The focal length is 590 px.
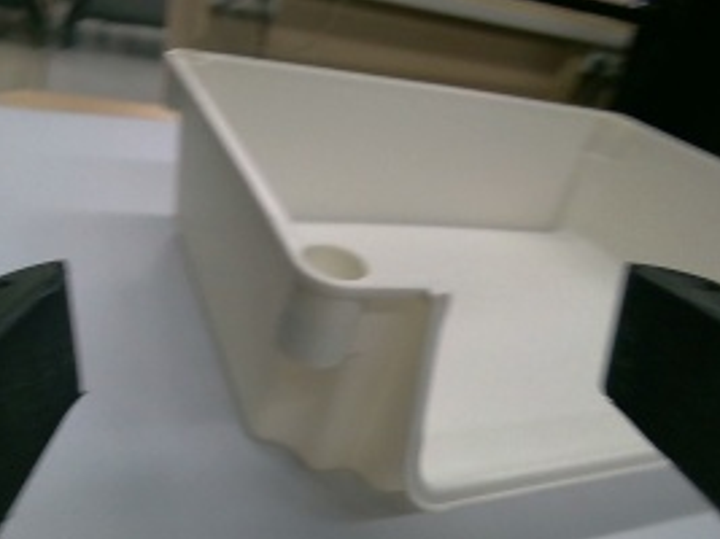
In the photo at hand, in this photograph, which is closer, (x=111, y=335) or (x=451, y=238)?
(x=111, y=335)

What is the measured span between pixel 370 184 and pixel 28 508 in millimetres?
243

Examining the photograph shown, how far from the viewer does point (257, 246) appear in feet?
0.525

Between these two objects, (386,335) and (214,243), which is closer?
(386,335)

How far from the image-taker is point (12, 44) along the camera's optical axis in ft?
8.504

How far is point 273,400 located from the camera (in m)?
0.167

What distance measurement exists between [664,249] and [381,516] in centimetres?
26.8

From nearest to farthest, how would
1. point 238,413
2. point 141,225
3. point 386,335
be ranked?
point 386,335
point 238,413
point 141,225

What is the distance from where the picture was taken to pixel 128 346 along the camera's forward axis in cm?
21.5

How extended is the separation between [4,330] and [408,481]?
4.40 inches

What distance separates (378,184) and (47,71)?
2.614 meters

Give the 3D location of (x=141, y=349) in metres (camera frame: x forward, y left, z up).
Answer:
(0.216, 0.084, -0.031)

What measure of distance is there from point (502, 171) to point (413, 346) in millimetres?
260

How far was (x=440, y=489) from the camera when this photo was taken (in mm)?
158

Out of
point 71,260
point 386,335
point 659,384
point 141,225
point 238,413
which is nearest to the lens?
point 659,384

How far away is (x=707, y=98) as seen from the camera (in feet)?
4.464

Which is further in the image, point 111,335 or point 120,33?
point 120,33

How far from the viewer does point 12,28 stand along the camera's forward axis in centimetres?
283.0

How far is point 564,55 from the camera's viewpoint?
1893 millimetres

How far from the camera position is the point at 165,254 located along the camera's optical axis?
272 mm

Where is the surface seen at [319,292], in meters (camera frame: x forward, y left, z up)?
(0.128, 0.009, -0.005)

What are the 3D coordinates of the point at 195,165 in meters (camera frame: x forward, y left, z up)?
(0.228, 0.066, 0.042)

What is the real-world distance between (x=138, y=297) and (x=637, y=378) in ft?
0.654
